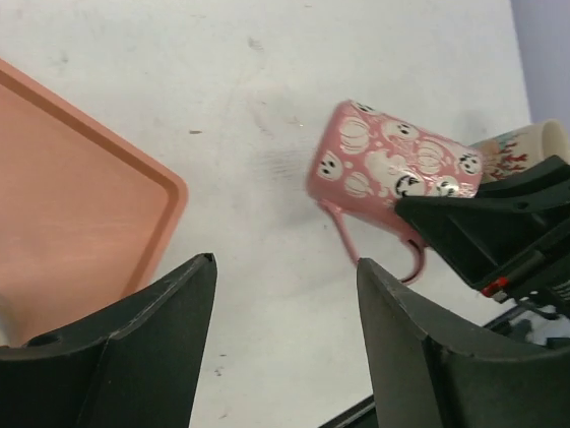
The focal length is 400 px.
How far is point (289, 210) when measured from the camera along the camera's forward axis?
453mm

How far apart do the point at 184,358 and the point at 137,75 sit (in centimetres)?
33.1

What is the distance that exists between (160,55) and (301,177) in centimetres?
19.4

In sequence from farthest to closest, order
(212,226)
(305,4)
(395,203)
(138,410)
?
(305,4) → (212,226) → (395,203) → (138,410)

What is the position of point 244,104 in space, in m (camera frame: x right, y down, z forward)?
(-0.043, -0.118, 0.434)

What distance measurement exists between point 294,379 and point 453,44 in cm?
58.5

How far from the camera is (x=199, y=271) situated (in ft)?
0.430

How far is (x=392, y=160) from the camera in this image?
282 millimetres

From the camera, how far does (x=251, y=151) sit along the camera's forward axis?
0.433m

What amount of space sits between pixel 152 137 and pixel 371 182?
214 millimetres

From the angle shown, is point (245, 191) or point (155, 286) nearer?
point (155, 286)

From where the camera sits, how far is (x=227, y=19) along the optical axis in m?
0.432

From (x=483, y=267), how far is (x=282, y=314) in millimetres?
227

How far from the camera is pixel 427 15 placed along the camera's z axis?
24.65 inches

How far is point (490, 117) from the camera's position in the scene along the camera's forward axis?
0.701m

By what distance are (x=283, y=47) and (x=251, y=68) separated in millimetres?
57

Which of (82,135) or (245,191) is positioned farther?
(245,191)

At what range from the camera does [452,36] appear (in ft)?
2.165

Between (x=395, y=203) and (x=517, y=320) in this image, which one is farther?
(x=517, y=320)

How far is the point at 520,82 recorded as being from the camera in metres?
0.774

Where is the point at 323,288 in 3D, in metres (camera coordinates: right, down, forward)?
(0.046, 0.087, 0.469)

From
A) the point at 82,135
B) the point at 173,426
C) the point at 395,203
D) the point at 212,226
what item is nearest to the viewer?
the point at 173,426

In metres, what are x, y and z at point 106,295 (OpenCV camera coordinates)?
(-0.147, 0.067, 0.332)
